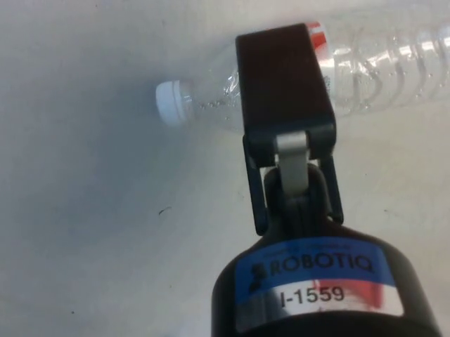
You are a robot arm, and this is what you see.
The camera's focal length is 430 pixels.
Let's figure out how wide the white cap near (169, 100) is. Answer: 18 millimeters
